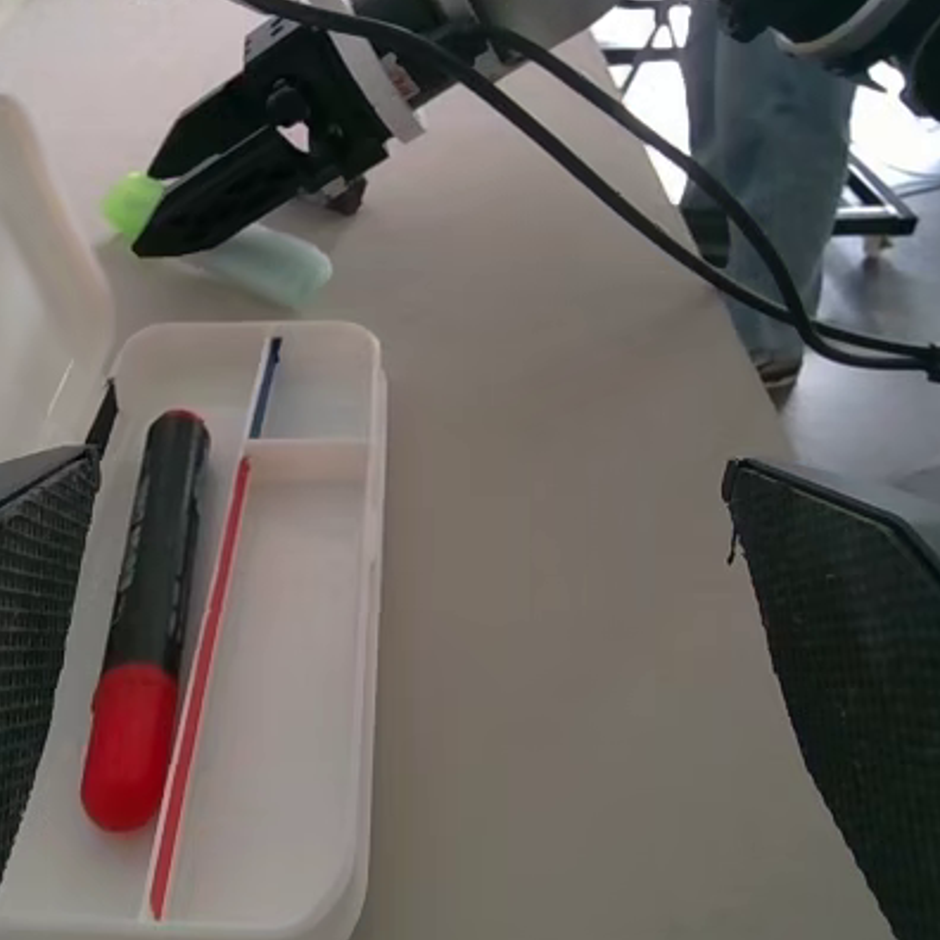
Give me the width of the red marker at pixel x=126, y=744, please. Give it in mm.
17 millimetres.
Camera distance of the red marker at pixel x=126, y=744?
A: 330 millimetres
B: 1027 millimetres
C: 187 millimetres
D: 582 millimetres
C
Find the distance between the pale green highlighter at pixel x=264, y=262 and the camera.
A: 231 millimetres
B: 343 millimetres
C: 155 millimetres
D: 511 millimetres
B
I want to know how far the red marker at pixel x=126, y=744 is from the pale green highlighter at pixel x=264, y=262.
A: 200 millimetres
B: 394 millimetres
A
